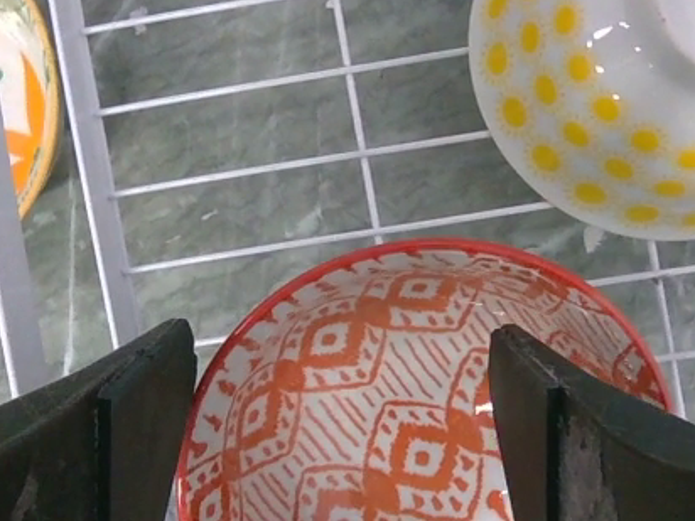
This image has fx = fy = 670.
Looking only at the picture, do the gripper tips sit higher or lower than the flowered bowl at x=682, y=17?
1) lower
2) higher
1)

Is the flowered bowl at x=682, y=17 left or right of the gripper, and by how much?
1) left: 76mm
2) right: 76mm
2)

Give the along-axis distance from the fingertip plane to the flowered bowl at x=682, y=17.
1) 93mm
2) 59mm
2)

